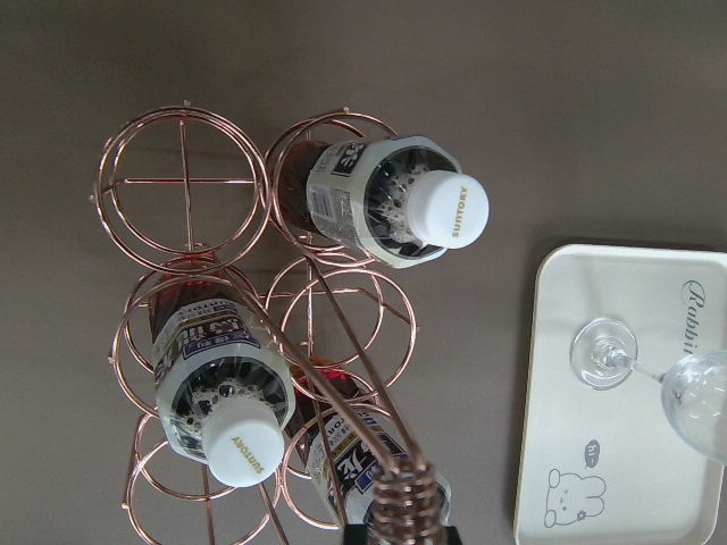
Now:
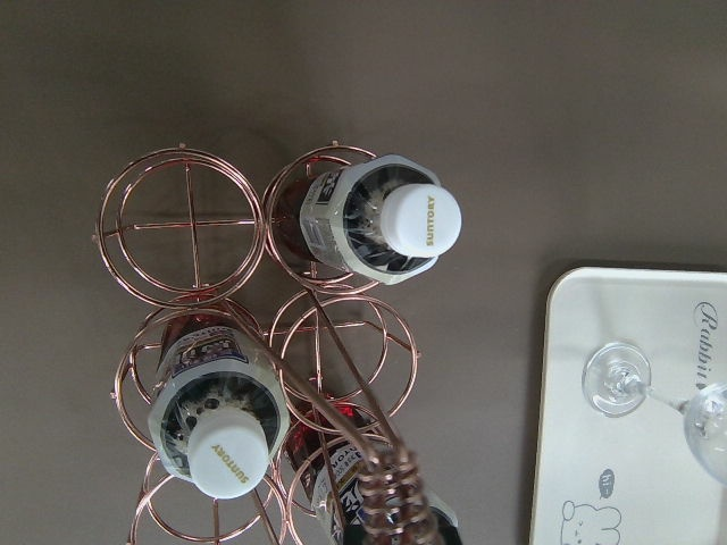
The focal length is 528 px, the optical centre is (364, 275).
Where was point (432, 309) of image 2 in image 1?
[423, 282]
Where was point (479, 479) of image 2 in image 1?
[467, 447]
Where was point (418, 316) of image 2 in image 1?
[409, 289]
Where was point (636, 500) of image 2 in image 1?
[621, 470]
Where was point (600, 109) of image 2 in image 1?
[591, 88]
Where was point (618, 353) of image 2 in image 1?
[605, 328]
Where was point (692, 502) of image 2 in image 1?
[676, 474]
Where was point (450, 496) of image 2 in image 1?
[438, 462]
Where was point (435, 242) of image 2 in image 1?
moved
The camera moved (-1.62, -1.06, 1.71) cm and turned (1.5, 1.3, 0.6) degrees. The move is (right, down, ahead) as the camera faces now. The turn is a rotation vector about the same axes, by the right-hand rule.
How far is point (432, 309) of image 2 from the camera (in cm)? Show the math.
In image 1: (423, 282)
Lens distortion: small
Corrected for the turn = (423, 282) rotated by (-1.5, -1.3, -0.6) degrees = (411, 295)
Disparity in x = 411 - 432 = -21 px
Pixels from centre = 411 - 364 = 47 px
Depth = (focal length * move right - pixels from centre * move ahead) / disparity = (528 * (-1.62) - 47 * 1.71) / (-21) = (-855.36 - 80.37) / (-21) = -935.73 / (-21) = 44.6 cm
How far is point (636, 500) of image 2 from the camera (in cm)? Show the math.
In image 1: (621, 470)
Lens distortion: small
Corrected for the turn = (621, 470) rotated by (-1.5, -1.3, -0.6) degrees = (611, 481)
Disparity in x = 611 - 636 = -25 px
Pixels from centre = 611 - 364 = 247 px
Depth = (focal length * move right - pixels from centre * move ahead) / disparity = (528 * (-1.62) - 247 * 1.71) / (-25) = (-855.36 - 422.37) / (-25) = -1277.73 / (-25) = 51.1 cm
